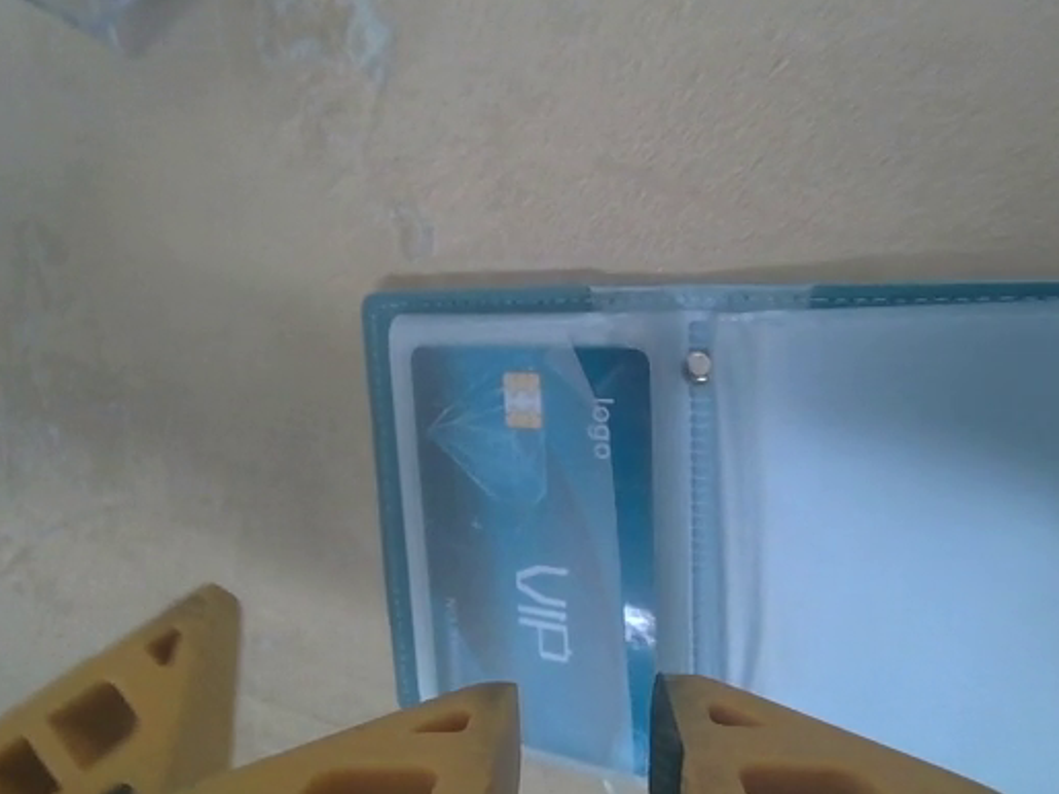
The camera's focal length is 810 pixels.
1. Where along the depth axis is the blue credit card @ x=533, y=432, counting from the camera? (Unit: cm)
16.3
